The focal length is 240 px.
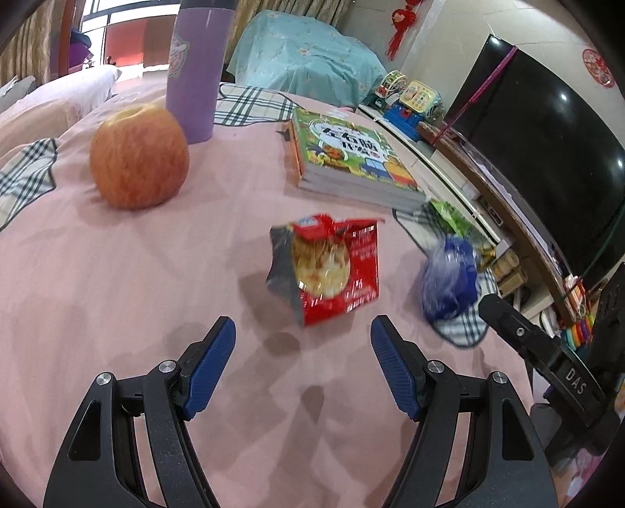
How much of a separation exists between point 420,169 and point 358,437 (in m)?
1.254

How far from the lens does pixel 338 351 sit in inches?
5.93

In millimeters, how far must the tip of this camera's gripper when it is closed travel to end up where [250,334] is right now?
34

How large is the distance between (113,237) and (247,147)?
0.182m

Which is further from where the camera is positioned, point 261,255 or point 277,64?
point 277,64

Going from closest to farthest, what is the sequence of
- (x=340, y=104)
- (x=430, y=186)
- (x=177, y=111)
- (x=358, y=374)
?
(x=358, y=374)
(x=177, y=111)
(x=430, y=186)
(x=340, y=104)

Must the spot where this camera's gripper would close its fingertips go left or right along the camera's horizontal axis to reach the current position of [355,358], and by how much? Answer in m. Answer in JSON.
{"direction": "right", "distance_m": 0.037}

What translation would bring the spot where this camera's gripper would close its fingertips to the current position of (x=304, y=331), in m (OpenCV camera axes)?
(0.003, 0.013, 0.022)

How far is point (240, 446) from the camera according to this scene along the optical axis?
0.098 metres

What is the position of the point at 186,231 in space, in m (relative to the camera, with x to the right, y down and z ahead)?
(-0.087, -0.020, 0.168)

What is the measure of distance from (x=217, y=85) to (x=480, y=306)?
1.050 ft

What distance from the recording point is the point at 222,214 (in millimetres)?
188

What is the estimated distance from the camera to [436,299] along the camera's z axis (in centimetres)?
17.6

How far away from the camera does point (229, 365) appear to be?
125 mm

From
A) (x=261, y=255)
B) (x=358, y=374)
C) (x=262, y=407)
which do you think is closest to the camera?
(x=262, y=407)

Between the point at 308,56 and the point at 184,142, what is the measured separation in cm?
147.0

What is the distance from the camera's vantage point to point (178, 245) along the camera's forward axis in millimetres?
159

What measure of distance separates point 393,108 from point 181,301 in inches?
61.04

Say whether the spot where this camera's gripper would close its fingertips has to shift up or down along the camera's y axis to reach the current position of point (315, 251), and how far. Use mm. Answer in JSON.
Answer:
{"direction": "up", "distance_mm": 39}

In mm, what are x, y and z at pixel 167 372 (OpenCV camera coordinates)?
(-47, 40, 68)

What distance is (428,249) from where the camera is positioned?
0.246 m

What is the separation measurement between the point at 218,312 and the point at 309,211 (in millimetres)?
127

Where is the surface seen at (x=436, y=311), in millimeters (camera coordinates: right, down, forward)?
(116, 46, 179)

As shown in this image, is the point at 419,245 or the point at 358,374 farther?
the point at 419,245

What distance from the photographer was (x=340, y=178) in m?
0.234

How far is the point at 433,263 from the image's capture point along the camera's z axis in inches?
7.71
